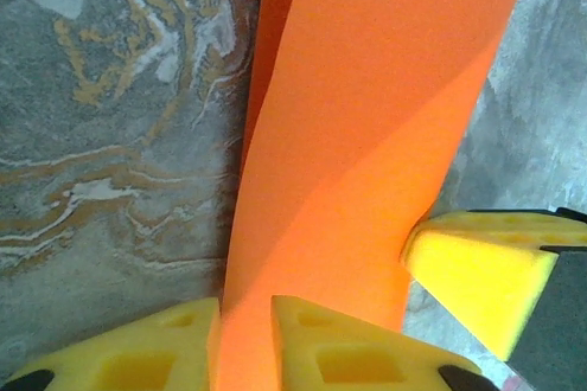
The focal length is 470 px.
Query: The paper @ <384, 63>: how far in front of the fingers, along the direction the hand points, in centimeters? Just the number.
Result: 4.3
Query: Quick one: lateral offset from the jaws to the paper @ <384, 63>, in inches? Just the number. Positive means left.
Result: -1.4
